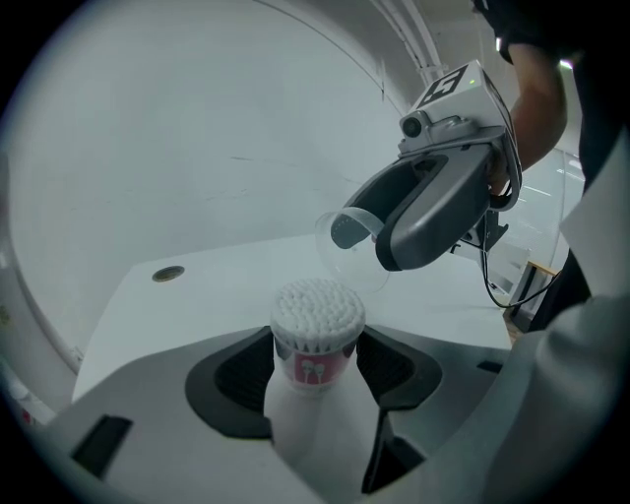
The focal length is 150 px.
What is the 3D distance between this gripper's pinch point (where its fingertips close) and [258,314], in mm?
104

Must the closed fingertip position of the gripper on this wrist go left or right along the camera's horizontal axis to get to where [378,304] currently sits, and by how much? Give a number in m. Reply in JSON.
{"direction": "right", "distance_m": 0.088}

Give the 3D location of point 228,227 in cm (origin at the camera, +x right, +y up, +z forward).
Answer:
(-35.1, 10.1, 55.7)

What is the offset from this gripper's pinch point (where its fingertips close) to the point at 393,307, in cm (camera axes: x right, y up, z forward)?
(11.1, -3.0, 9.3)

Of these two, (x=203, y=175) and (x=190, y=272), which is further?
(x=203, y=175)

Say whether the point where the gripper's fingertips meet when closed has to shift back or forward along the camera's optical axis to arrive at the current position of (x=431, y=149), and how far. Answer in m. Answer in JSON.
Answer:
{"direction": "back", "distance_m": 0.027}

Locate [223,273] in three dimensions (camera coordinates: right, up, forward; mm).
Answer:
(-171, -39, 255)

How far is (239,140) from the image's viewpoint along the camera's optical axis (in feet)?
1.559

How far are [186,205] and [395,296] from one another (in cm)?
67.8

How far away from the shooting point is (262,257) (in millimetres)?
341

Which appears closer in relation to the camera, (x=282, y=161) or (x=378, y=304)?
(x=378, y=304)

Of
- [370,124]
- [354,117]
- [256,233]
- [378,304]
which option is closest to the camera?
[378,304]

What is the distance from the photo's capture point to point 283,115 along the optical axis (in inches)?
21.39

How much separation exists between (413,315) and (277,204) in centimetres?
66.5

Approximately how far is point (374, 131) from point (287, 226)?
1.141 metres

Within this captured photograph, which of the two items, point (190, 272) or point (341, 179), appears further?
point (341, 179)

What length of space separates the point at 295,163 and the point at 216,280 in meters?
0.660

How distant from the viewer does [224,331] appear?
0.139 m

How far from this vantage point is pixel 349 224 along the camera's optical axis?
10.1cm

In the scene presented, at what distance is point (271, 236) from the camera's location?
69.6 cm

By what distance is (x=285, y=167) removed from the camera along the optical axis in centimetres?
64.3

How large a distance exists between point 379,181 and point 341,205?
0.899 m

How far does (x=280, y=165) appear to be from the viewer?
0.621 meters

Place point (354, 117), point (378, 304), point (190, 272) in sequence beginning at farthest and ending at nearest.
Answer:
1. point (354, 117)
2. point (190, 272)
3. point (378, 304)

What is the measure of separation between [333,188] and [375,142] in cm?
70.6

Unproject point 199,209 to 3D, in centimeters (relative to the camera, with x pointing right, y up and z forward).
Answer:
(-42.9, 16.2, 46.3)

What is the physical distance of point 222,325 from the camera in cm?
14.6
